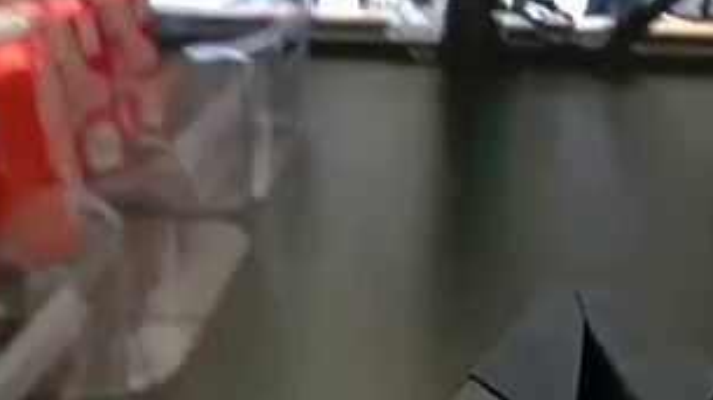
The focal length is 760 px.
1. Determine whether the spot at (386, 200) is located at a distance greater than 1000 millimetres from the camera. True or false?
false
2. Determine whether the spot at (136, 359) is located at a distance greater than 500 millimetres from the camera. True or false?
false
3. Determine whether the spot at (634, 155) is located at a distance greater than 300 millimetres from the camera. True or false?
true
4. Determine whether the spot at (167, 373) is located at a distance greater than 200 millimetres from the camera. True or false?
true
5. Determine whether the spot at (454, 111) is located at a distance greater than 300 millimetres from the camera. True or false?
true
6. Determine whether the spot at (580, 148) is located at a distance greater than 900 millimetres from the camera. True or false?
false
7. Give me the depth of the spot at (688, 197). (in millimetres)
453
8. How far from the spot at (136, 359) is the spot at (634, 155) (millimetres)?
337
